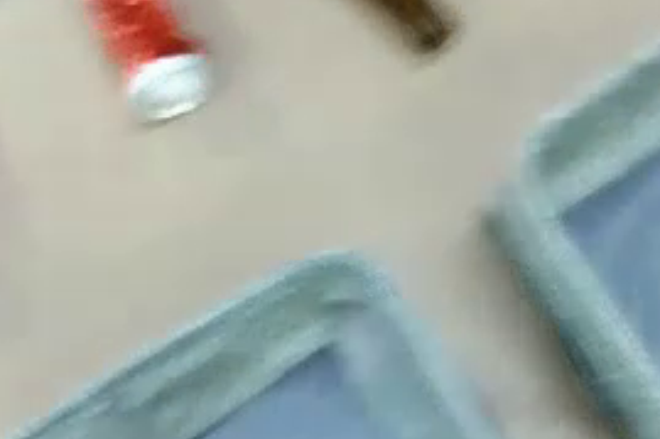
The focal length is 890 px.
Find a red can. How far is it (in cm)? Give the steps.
Position in the image: (133, 20)
Edges: (100, 41), (173, 5)
Apparent size = √((173 - 100)² + (41 - 5)²) = 81 px
Actual size ≈ 4.8 cm
Depth = focal length · actual size / apparent size = 890 · 4.8 / 81 = 52.7 cm
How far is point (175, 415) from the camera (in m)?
0.443
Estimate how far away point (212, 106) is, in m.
0.525
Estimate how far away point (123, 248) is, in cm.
51.8
